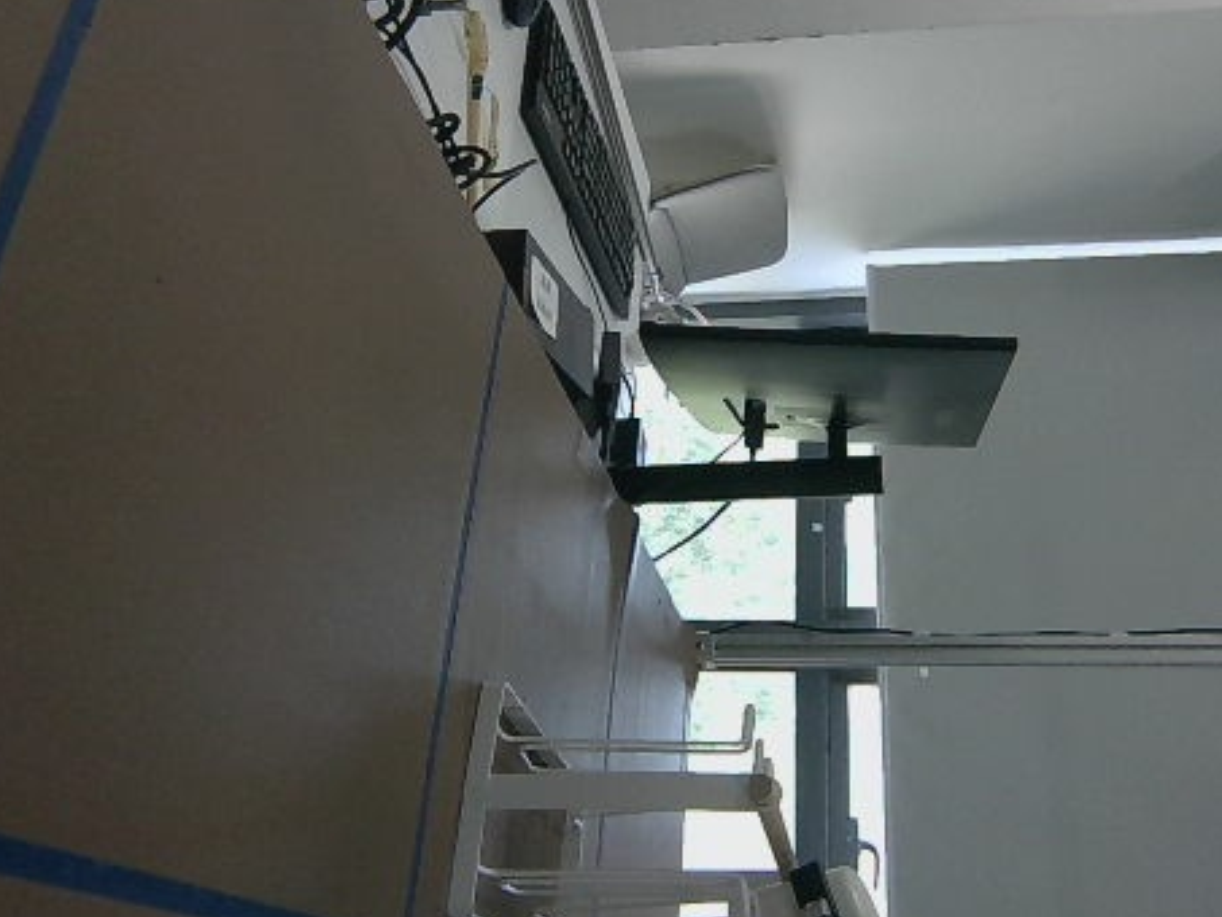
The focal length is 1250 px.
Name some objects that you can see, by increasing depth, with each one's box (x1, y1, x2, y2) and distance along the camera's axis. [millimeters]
- black computer monitor: [639, 324, 1017, 448]; 1171 mm
- black keyboard: [521, 3, 637, 318]; 1276 mm

